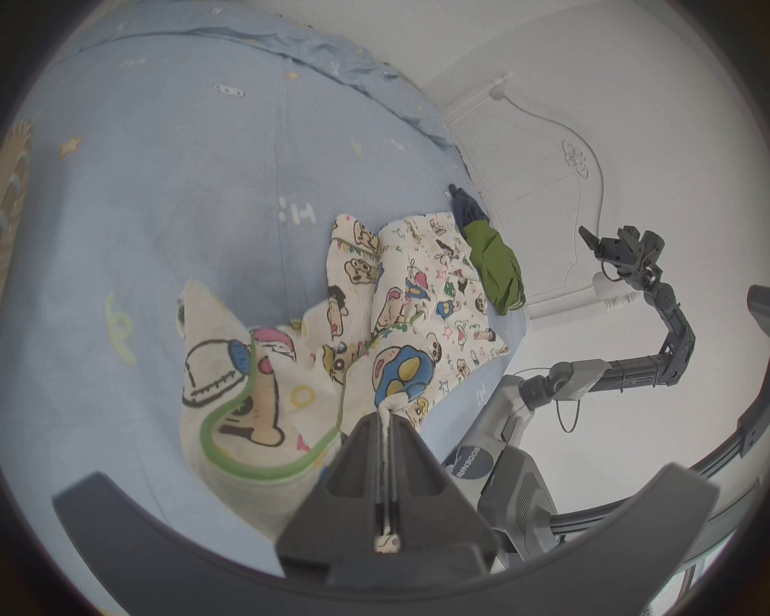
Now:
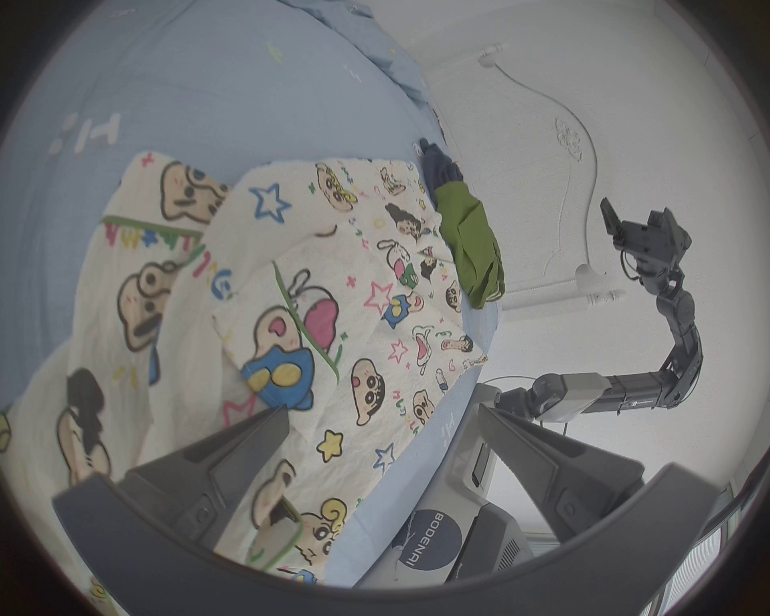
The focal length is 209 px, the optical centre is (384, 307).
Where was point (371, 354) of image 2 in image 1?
[434, 331]
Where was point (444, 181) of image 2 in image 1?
[470, 220]
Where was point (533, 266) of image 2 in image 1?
[554, 277]
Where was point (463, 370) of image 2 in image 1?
[491, 356]
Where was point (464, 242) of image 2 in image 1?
[487, 265]
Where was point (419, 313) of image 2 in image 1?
[458, 312]
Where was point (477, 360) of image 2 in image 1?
[501, 349]
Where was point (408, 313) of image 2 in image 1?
[453, 312]
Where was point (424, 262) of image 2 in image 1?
[459, 281]
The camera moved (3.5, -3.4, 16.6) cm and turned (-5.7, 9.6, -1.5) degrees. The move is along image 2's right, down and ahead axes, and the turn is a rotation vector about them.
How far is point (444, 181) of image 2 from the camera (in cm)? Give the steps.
Same point in image 1: (470, 220)
Lens distortion: too large to triangulate
Depth ≈ 40.4 cm
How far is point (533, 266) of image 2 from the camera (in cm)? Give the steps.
Same point in image 1: (554, 277)
Lens distortion: too large to triangulate
Depth ≈ 77.1 cm
